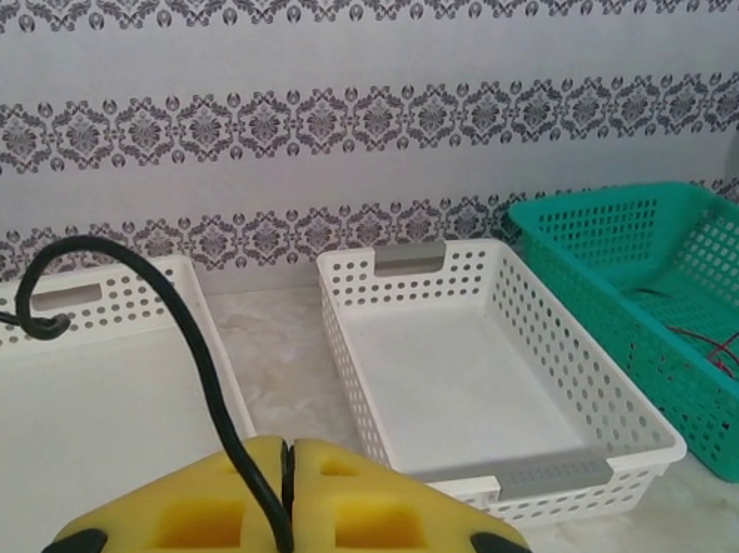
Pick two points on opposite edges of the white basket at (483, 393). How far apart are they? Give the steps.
Physical span ≈ 31.3 cm
Edges: (346, 250), (588, 515)
Span in pixels = √((588 − 346)² + (515 − 250)²) = 359 px
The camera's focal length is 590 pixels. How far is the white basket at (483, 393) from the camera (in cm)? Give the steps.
Distance from the camera = focal length × physical span / span in pixels = 590 × 31.3 / 359 = 51.4 cm
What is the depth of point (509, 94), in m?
0.618
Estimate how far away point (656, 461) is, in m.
0.388
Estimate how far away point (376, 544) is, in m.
0.075
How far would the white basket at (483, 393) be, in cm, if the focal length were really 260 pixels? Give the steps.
Distance from the camera = focal length × physical span / span in pixels = 260 × 31.3 / 359 = 22.7 cm
